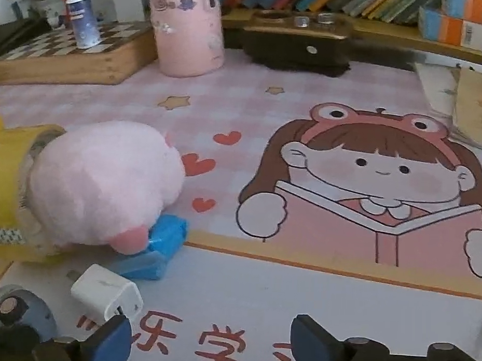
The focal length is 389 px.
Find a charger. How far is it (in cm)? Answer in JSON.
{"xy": [107, 293], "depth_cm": 19.4}
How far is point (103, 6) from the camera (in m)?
0.68
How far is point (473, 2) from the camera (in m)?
0.35
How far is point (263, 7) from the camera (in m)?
0.53
